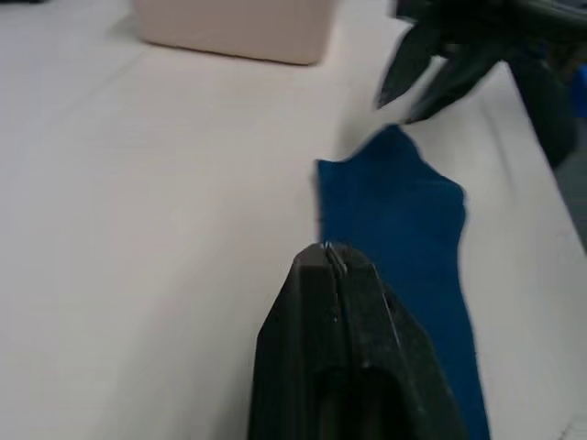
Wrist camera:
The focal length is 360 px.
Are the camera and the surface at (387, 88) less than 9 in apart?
yes
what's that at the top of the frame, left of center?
It's the lower part of a light beige or pinkish container-like object with rounded corners.
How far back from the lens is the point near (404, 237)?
Estimated at 8.3 in.
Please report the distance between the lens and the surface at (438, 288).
It's roughly 7.5 in from the lens.
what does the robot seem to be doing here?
handling a piece of blue fabric
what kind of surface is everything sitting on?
It's a plain white surface that looks like a tabletop.
